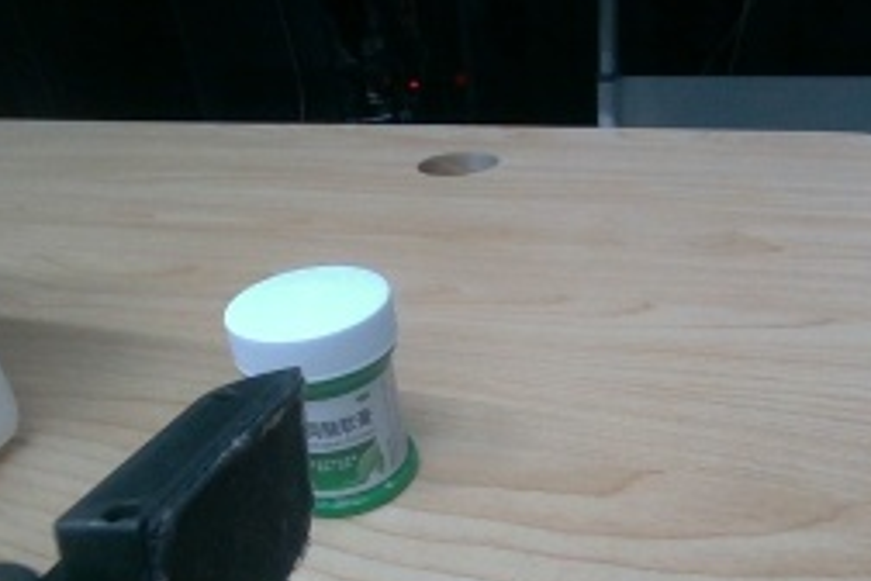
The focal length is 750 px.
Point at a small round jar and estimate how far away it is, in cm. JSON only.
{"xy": [309, 319], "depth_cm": 17.7}
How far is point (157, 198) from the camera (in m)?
0.435
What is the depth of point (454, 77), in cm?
218.0
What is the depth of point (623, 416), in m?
0.228
